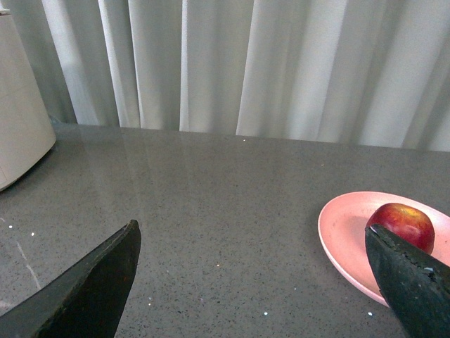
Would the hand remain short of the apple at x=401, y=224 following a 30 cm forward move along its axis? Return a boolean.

False

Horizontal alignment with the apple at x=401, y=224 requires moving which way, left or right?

Easy: right.

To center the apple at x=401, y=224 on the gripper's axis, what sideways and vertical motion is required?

Move the gripper 21.9 cm to the right and 16.7 cm down.

